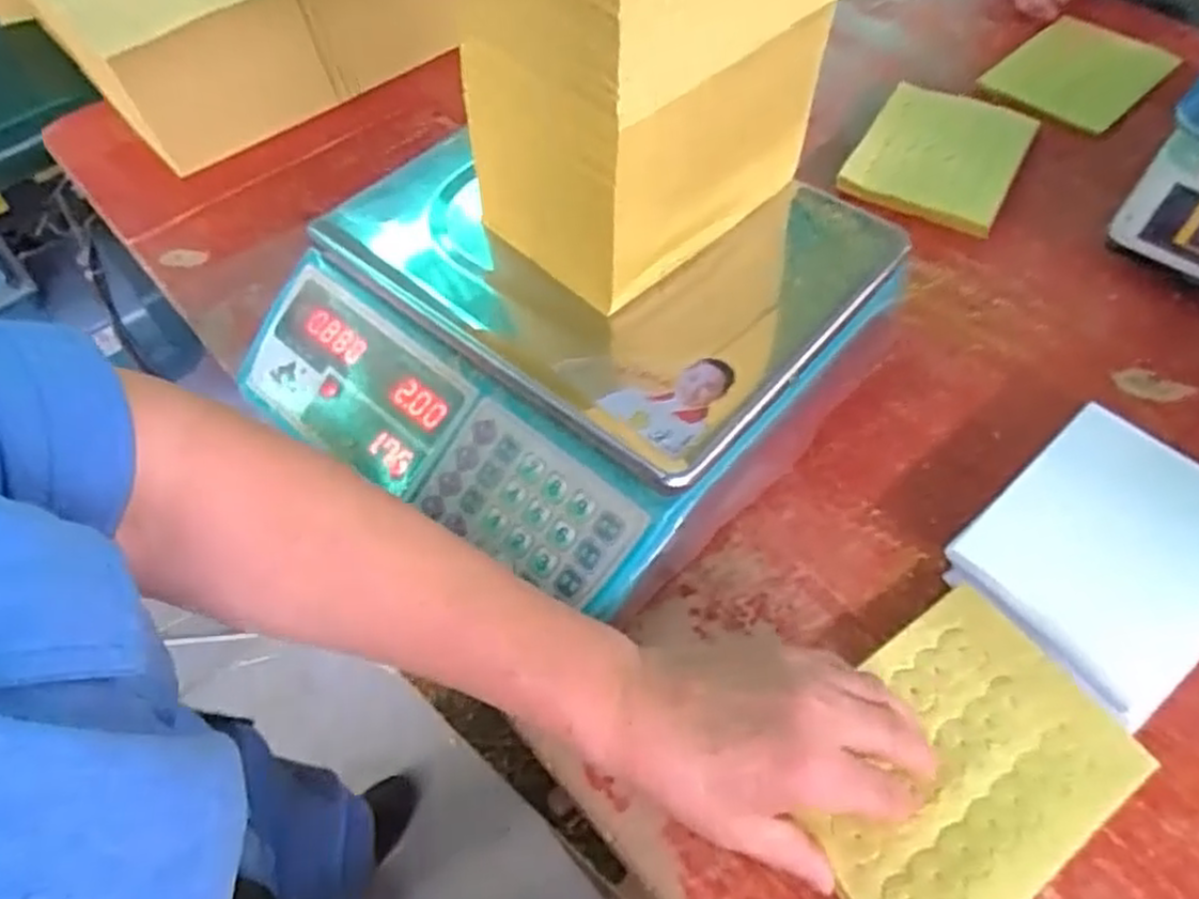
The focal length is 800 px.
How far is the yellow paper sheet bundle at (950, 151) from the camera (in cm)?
66.0
